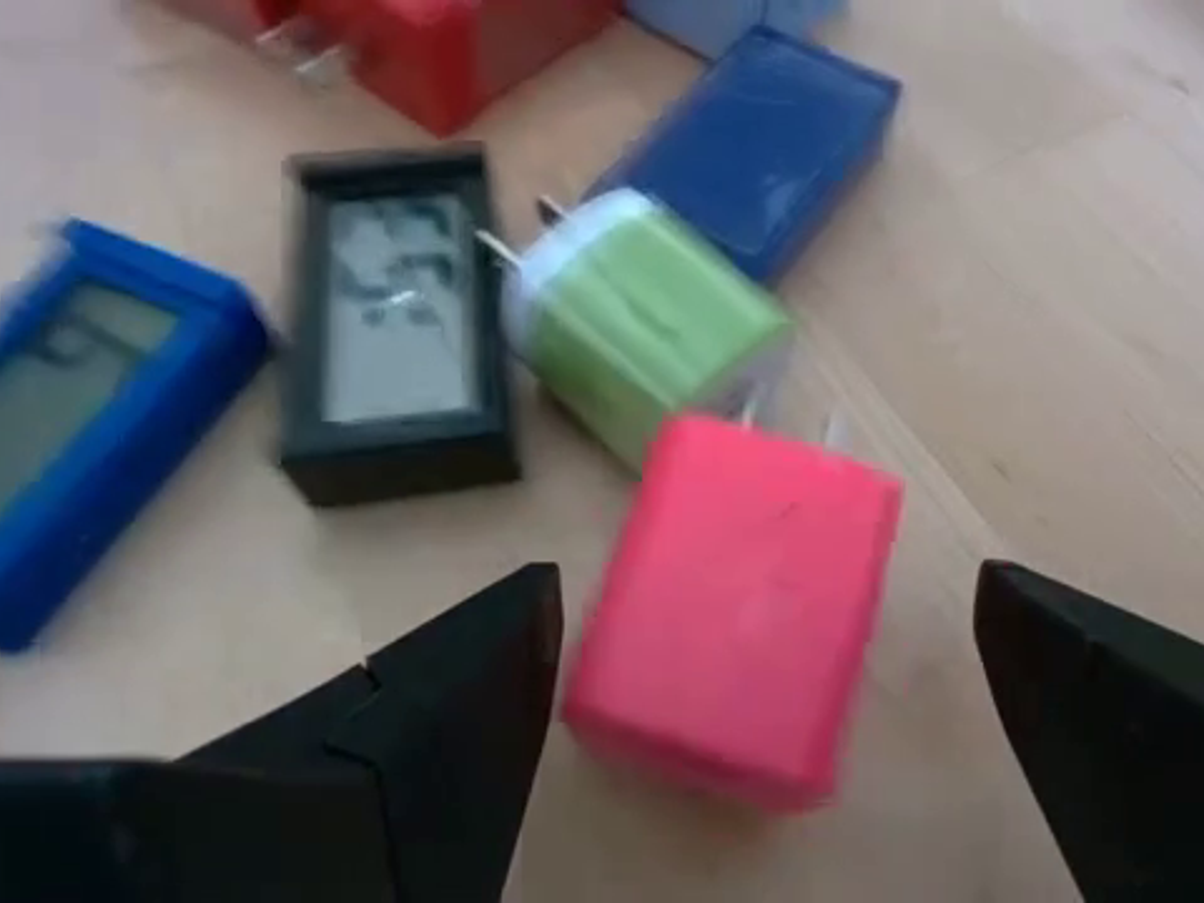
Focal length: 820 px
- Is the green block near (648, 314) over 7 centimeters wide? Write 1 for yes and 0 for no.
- 0
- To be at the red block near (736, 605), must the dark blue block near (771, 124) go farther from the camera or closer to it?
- closer
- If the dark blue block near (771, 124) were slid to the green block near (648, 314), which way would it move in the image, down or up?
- down
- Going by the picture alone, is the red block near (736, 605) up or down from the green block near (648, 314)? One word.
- down
